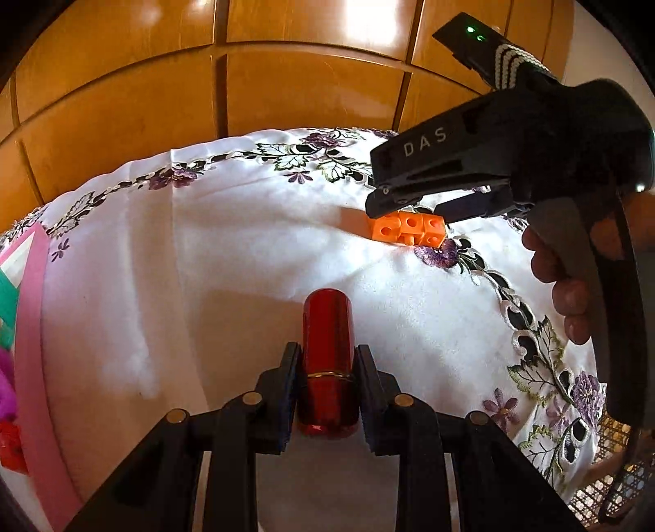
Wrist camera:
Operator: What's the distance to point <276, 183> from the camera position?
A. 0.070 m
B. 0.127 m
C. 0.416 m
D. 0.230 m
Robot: D
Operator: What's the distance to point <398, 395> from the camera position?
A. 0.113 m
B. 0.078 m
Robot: B
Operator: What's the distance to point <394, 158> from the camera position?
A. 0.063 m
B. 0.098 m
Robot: B
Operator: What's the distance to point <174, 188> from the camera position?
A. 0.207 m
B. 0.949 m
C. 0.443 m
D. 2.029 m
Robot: A
